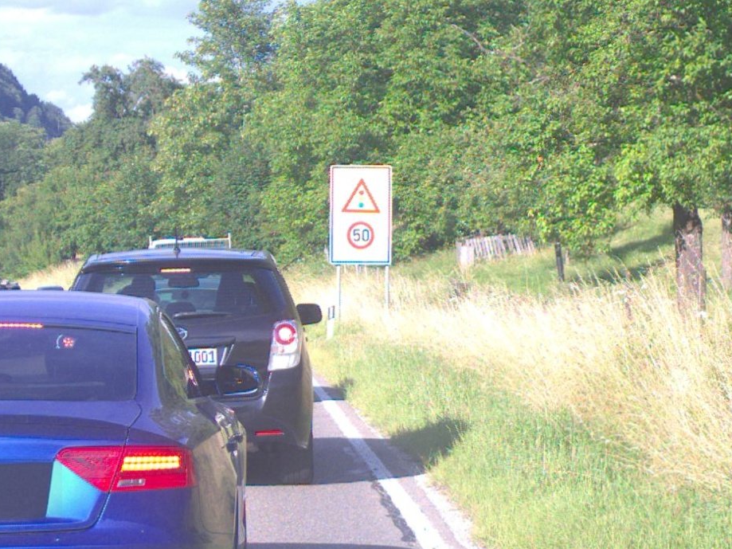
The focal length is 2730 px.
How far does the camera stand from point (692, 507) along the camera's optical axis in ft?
45.4

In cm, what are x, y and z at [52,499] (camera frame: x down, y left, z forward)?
(70, 98, 854)

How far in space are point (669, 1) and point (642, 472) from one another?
38.8 ft

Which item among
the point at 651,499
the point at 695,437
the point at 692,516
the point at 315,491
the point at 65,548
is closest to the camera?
the point at 65,548

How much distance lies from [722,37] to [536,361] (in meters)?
4.09

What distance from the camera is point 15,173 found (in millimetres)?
65614

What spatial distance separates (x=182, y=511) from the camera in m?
8.60

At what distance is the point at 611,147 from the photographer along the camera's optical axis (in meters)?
33.9

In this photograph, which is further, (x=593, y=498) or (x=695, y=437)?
(x=695, y=437)

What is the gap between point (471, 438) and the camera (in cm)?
2071

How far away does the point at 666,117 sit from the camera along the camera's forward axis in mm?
29348

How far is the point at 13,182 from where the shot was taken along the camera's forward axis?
215 feet

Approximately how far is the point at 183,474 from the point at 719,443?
289 inches

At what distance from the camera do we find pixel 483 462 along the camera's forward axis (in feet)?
62.2

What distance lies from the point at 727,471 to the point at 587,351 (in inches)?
359

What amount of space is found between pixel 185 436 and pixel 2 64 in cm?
5869

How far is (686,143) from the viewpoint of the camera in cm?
2846

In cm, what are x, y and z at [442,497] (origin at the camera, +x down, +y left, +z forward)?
(143, -49, 1767)

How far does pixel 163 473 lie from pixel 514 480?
8905mm

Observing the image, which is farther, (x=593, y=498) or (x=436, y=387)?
(x=436, y=387)

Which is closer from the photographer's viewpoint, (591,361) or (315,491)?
(315,491)

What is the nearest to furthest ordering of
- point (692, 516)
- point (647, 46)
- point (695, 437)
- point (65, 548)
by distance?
1. point (65, 548)
2. point (692, 516)
3. point (695, 437)
4. point (647, 46)

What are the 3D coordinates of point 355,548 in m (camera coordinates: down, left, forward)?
(1.44, 0.05, 14.41)
